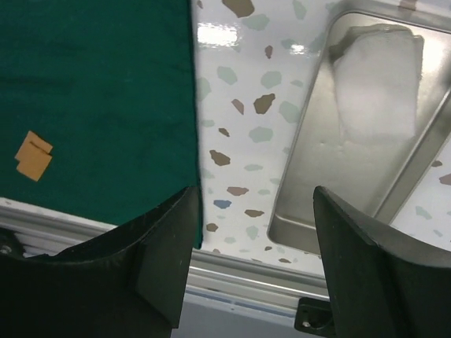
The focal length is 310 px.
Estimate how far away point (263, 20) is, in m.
0.191
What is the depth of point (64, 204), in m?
0.361
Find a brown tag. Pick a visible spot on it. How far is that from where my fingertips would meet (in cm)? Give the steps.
Where the fingertips would meet: at (255, 191), depth ≈ 14.9 cm
Brown tag: at (35, 160), depth ≈ 32.3 cm
Ahead = object depth - fingertip depth = 32.3 - 14.9 = 17.4 cm
Right of the fingertips ≈ -23.3 cm
Down from the fingertips ≈ -1.1 cm
Total distance = sqrt(ahead^2 + right^2 + down^2) = sqrt(17.4^2 + (-23.3)^2 + (-1.1)^2) = 29.1 cm
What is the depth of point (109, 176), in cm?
31.0
